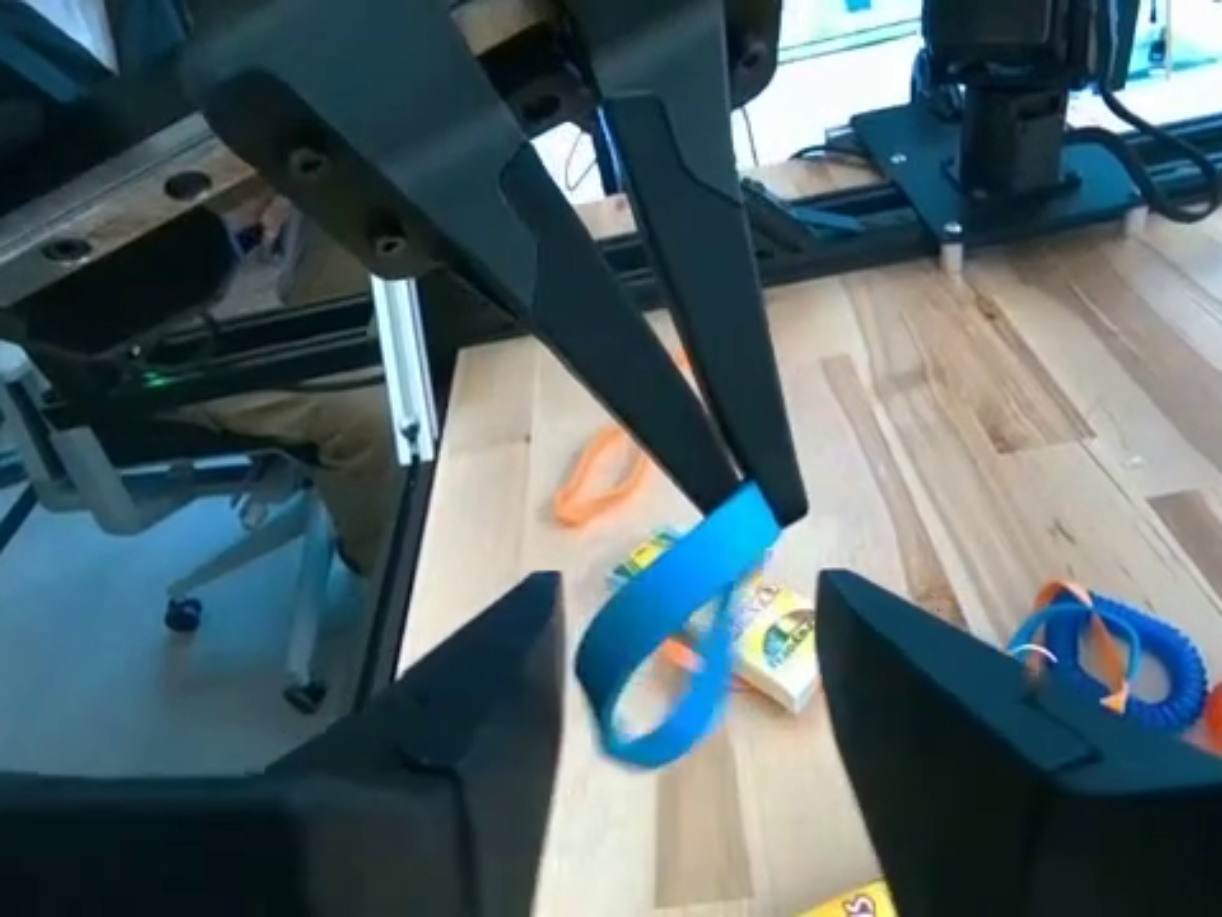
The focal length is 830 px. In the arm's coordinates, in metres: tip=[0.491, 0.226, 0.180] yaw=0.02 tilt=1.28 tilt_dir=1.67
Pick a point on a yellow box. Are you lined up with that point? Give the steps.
Yellow box: pixel (762, 645)
Going straight down, the gripper lands at: (709, 596)
Offset right in the picture ≈ -0.005 m, after correcting for the viewing angle (in raw pixels, the point is right of the landing spot)
Offset up in the picture ≈ 0.119 m, after correcting for the viewing angle (in raw pixels, the point is below the landing spot)
Picture right, in the arm's axes = (cos(yaw), sin(yaw)) = (cos(0.02), sin(0.02)) = (1.000, 0.020)
Picture up, in the arm's axes = (-sin(yaw), cos(yaw)) = (-0.020, 1.000)
Move = offset right · picture right + offset up · picture up = -0.005 · (1.000, 0.020) + 0.119 · (-0.020, 1.000) = (-0.007, 0.119) m
New position = tip + move = (0.491, 0.226) + (-0.007, 0.119) = (0.484, 0.345) m
Length of the move = √((-0.007)² + 0.119²) = 0.119 m
Lined up (within 0.02 m)? 0.119 ≥ 0.02, so no
